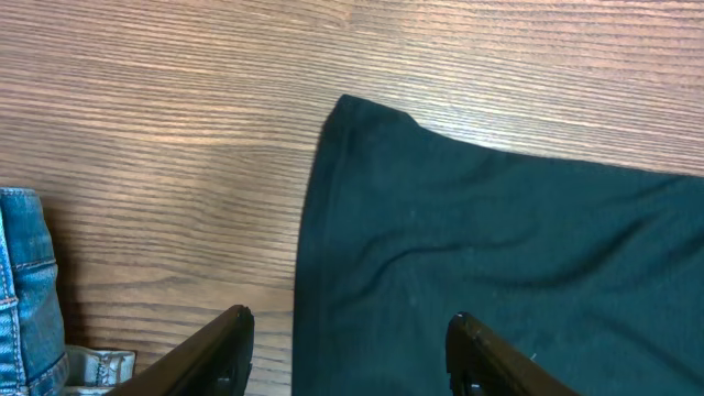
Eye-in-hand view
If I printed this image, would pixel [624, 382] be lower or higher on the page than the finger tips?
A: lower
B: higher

A

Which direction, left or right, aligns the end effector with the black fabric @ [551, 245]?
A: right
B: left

A

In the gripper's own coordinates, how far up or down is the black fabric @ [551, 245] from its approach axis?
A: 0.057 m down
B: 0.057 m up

A

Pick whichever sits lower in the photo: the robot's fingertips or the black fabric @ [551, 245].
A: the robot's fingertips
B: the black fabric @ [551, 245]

A

